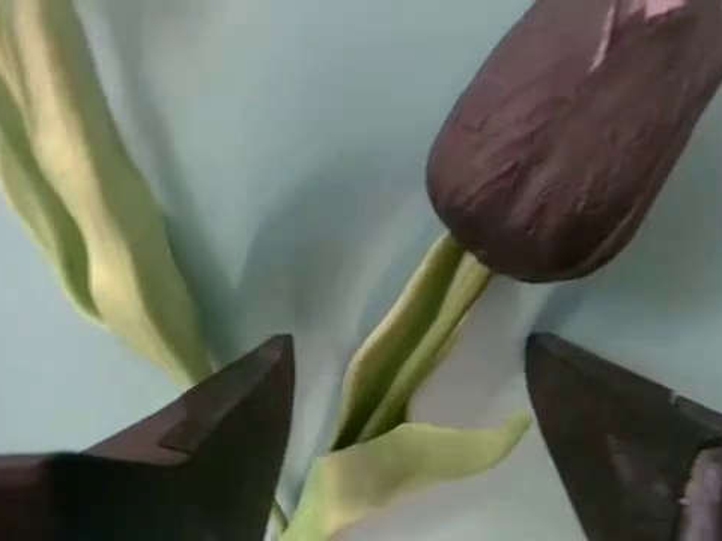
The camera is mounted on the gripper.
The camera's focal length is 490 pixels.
Q1. In a top-to-bottom list of what's in the photo, would the bud be placed ahead of the long green leaf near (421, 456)? Answer in JSON.
A1. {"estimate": "yes"}

Q2. If the bud is dragged toward the long green leaf, which side of the bud leads, left or right? Answer in JSON.
A2. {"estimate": "left"}

Q3. If someone pokes the left side of the long green leaf from the camera's perspective, does it slide closer or farther with respect to the bud? Answer in JSON.
A3. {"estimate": "closer"}

Q4. In a coordinate system for this image where y increases upward, would the long green leaf get a lower y value than the bud? Answer in JSON.
A4. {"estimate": "yes"}

Q5. If a point cloud filter discards everything beyond a cutoff distance, which of the long green leaf or the bud could survive while the other is cut? Answer in JSON.
A5. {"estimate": "the bud"}

